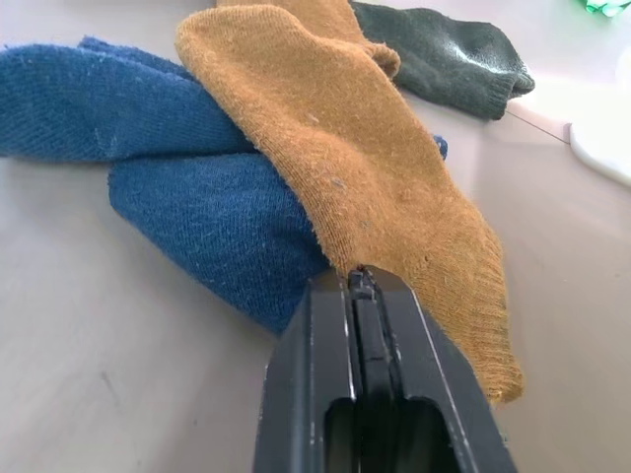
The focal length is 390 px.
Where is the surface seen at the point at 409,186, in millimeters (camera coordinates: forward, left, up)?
(144, -37, 18)

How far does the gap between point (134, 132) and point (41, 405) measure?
8.3 centimetres

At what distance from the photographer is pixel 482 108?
231 millimetres

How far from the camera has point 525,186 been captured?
215 millimetres

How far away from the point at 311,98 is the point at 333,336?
102mm

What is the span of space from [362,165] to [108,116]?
0.083 metres

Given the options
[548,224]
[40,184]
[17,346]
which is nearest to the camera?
[17,346]

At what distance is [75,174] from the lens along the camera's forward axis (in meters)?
0.140

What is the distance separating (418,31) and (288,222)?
20.7cm

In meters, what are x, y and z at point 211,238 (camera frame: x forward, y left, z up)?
(0.104, 0.026, -0.001)

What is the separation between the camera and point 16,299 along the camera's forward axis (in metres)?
0.114

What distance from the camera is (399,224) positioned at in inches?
4.95

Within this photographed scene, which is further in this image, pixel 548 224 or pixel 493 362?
pixel 548 224

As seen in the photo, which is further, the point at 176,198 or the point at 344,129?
the point at 344,129

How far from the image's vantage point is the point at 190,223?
0.349ft

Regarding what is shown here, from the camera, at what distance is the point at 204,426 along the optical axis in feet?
0.356

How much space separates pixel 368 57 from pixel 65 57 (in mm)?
104

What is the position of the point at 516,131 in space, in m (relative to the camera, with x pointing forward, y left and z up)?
(0.244, -0.130, 0.066)

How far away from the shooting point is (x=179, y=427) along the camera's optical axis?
0.107 metres

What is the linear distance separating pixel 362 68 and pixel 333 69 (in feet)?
0.038

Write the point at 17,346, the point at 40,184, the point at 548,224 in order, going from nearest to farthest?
the point at 17,346, the point at 40,184, the point at 548,224

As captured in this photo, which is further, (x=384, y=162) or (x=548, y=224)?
(x=548, y=224)

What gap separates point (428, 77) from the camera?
0.229 m
